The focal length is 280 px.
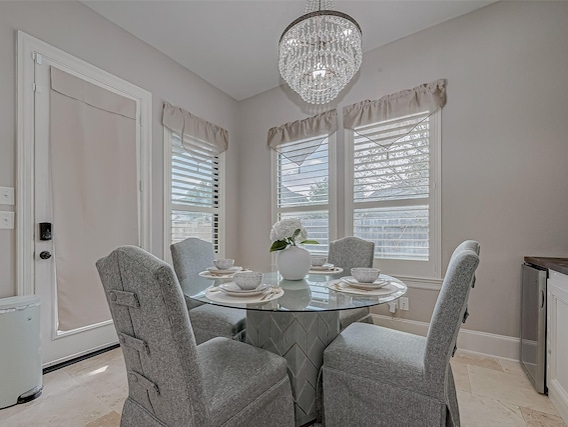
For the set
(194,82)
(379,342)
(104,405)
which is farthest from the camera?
(194,82)

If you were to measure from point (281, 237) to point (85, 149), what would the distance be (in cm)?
186

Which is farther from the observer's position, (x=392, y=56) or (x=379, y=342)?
(x=392, y=56)

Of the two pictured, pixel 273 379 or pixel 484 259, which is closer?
pixel 273 379

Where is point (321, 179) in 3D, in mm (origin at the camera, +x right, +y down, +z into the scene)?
(432, -392, 3281)

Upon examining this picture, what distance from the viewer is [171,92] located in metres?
3.05

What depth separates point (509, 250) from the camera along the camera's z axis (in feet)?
7.61

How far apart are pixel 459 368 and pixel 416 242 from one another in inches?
40.9

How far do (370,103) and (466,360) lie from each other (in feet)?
8.02

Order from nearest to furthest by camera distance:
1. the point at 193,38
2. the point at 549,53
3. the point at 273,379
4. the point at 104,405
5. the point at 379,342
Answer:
the point at 273,379, the point at 379,342, the point at 104,405, the point at 549,53, the point at 193,38

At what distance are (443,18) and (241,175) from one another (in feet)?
8.97

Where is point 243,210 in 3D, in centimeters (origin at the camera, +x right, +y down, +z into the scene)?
(-58, -4, 394)

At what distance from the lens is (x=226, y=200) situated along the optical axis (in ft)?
12.3

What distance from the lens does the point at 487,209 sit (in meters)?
2.41

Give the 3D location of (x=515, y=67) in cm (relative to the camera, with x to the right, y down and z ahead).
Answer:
(185, -117, 234)

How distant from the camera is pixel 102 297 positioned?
236 cm

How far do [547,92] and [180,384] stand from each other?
3.06 metres

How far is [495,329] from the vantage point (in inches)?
93.0

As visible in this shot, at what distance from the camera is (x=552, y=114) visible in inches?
87.0

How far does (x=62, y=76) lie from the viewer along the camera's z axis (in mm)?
2132

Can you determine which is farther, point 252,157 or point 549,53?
point 252,157

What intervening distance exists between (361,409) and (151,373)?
0.93m

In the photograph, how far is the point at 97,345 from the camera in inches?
92.2
